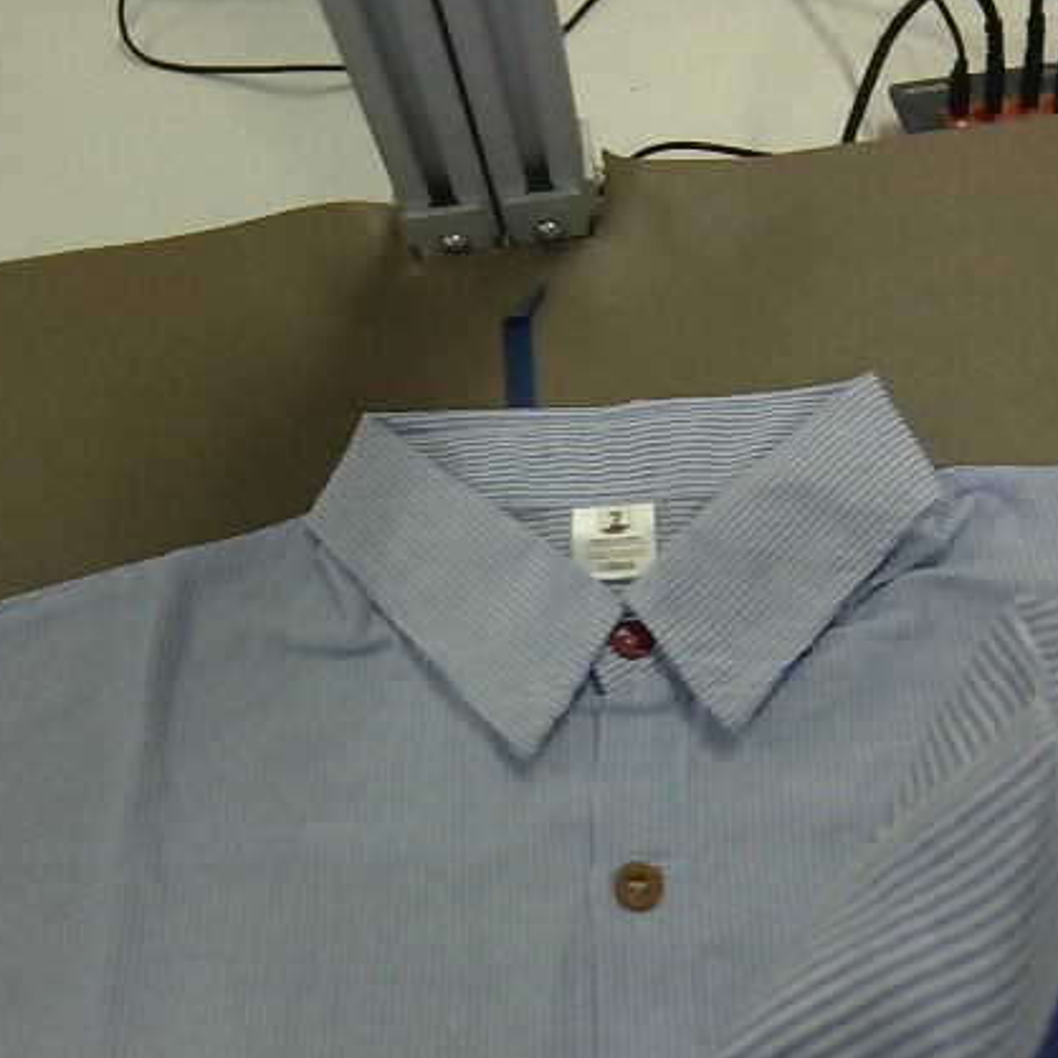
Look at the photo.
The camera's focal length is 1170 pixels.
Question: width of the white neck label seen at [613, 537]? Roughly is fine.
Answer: Approximately 26 mm.

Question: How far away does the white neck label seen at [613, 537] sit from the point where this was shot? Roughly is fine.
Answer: It's roughly 356 mm from the lens.

